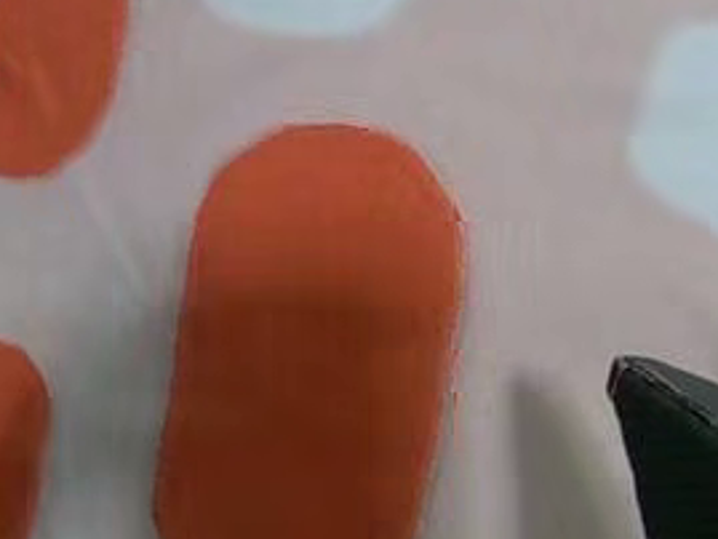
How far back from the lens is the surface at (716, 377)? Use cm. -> 15.9 centimetres
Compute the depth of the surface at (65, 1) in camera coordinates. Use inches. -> 8.0 inches
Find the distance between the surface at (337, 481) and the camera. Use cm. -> 16.1 centimetres
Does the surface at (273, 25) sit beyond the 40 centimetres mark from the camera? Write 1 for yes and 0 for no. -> 0
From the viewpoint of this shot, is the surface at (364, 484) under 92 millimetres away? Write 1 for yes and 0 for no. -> 0
